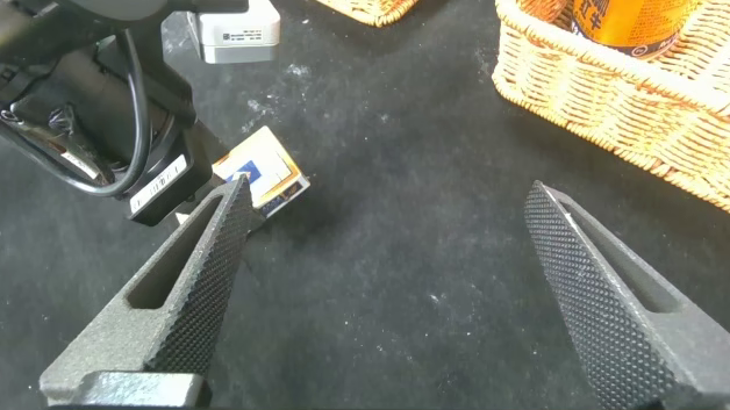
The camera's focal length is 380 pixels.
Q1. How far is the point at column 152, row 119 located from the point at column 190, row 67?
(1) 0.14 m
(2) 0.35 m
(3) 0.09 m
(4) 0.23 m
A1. (4)

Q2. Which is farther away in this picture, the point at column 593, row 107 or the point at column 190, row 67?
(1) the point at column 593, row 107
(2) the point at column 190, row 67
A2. (2)

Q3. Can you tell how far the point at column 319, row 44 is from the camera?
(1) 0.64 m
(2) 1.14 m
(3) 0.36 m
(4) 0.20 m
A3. (3)

